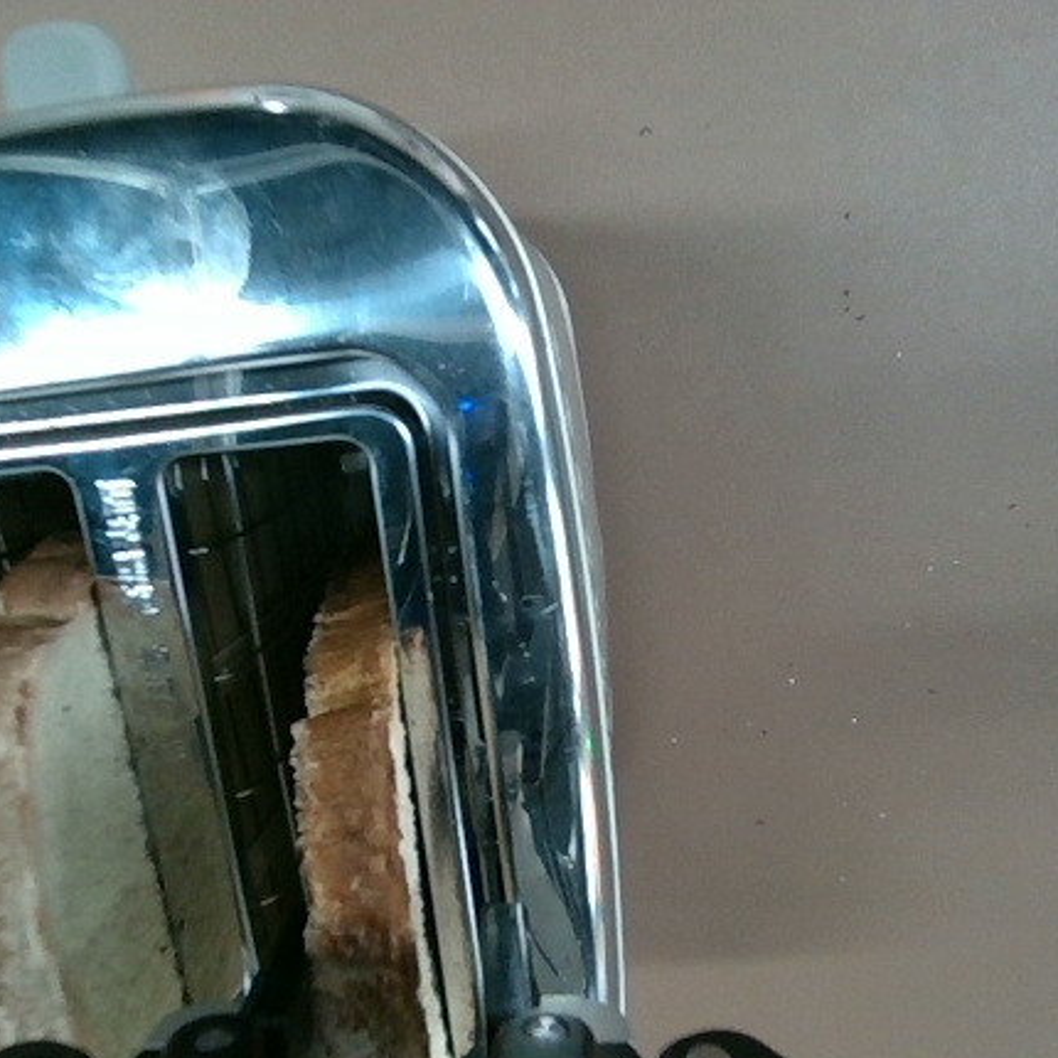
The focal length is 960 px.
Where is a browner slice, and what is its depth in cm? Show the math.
Location: (370, 813)
Endpoints: (304, 884), (419, 868)
Apparent size = √((419 − 304)² + (884 − 868)²) = 116 px
Physical size ≈ 1.6 cm
Depth = focal length × physical size ÷ apparent size = 960 × 1.6 ÷ 116 = 13.2 cm
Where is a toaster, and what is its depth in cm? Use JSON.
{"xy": [508, 370], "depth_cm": 14.9}
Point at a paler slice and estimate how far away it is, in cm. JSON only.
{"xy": [13, 813], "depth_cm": 13.5}
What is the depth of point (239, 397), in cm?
15.0
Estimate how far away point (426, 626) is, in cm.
15.9
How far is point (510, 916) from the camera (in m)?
0.16
